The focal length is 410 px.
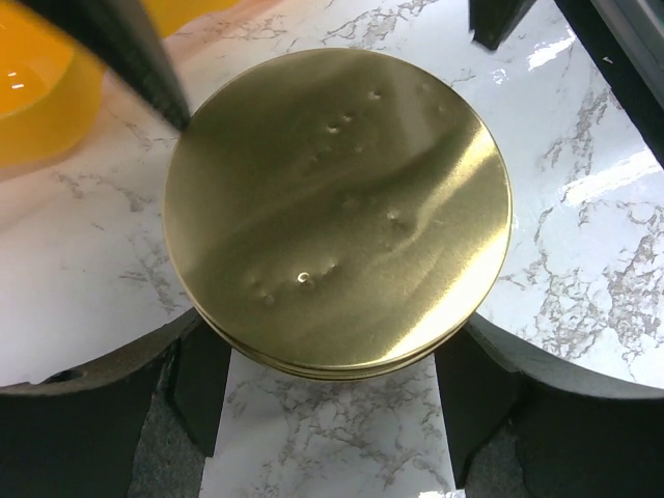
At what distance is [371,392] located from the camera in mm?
149

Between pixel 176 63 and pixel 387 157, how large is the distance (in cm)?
13.2

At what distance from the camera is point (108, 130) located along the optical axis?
170 mm

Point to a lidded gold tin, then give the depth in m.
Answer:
[337,208], 0.092 m

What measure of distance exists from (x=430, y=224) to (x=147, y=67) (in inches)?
2.58

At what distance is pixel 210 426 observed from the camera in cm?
11.8

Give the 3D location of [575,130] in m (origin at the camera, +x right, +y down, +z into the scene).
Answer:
(0.105, -0.054, 0.179)

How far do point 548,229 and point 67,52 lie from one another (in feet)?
0.633

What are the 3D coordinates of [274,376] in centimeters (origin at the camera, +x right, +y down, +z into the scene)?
(-2.3, 4.6, 14.9)

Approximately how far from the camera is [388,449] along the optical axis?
144mm

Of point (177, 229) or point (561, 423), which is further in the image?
point (177, 229)

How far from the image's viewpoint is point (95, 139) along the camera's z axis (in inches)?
6.63

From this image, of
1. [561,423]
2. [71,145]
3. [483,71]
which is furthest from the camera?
[483,71]

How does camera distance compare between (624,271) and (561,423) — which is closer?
(561,423)

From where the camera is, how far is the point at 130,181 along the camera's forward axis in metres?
0.165

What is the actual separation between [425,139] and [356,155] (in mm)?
17

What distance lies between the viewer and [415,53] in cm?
18.5

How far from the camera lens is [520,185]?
17.2cm
